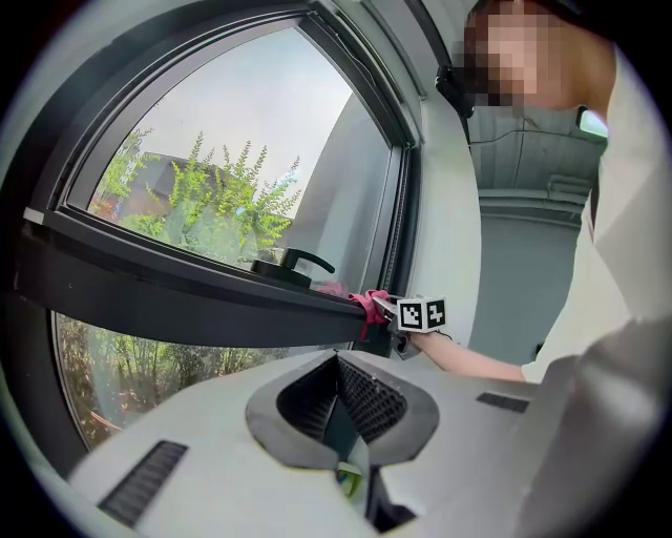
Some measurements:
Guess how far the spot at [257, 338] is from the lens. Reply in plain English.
The depth of the spot at [257, 338] is 0.201 metres.

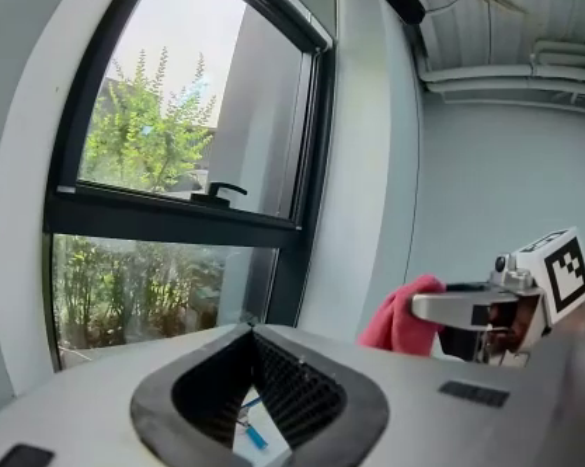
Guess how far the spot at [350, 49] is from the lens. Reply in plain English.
The depth of the spot at [350, 49] is 0.710 metres.

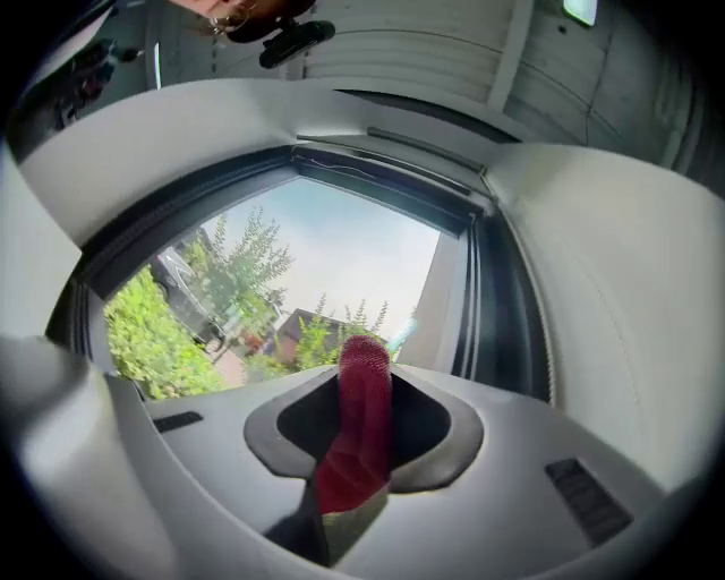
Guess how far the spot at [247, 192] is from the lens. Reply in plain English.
The depth of the spot at [247, 192] is 0.437 metres.

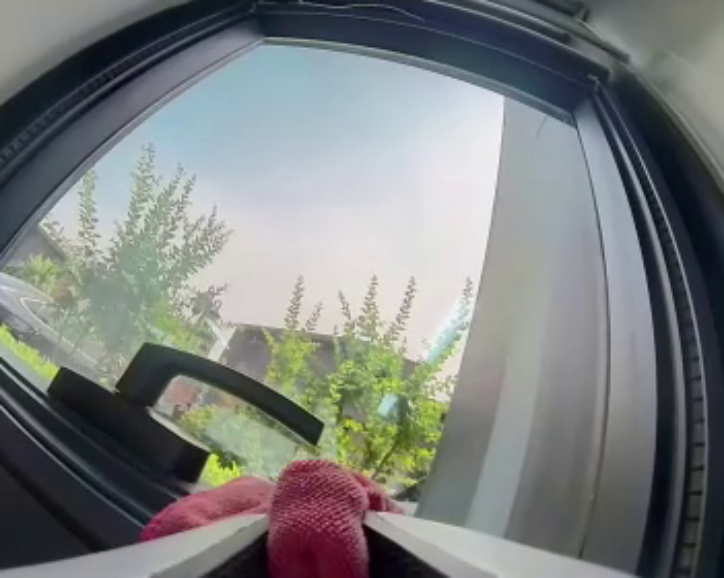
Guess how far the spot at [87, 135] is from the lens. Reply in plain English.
The depth of the spot at [87, 135] is 0.320 metres.

